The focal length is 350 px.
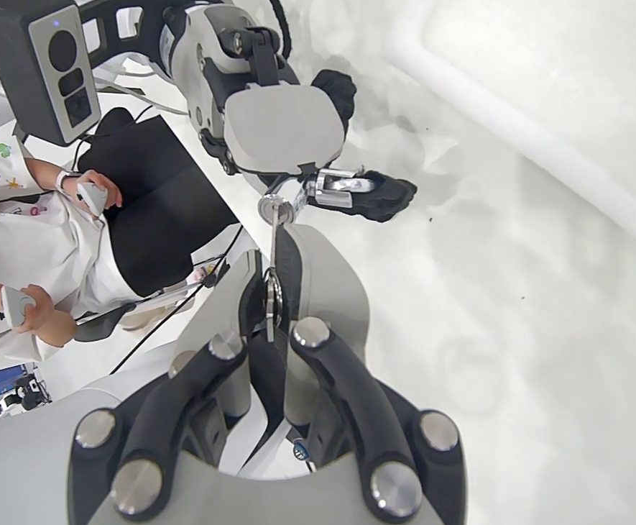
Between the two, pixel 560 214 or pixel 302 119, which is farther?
pixel 560 214

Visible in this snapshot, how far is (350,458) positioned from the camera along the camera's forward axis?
6.8 centimetres

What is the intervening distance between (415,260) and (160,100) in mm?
392

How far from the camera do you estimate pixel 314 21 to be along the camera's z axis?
27.8 centimetres

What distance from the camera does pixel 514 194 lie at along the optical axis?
0.779 feet

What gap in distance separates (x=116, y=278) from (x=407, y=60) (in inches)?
29.45

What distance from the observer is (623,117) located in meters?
0.17

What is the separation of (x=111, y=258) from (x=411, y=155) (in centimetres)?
70.0

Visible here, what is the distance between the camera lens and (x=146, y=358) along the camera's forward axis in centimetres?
45.3

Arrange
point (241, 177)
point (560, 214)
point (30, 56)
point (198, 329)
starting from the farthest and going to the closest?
point (241, 177)
point (560, 214)
point (30, 56)
point (198, 329)

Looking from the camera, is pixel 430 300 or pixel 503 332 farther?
pixel 430 300

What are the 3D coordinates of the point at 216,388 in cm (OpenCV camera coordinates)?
(-2.5, 3.1, 8.1)

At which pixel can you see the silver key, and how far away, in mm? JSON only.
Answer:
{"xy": [270, 293], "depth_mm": 116}

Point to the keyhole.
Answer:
(276,209)

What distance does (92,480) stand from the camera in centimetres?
6.1

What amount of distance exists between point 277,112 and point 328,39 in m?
0.17

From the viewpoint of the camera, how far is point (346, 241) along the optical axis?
33.2cm

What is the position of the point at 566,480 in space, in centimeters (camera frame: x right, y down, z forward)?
(19.1, 16.8, 27.5)

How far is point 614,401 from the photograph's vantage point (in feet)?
0.79
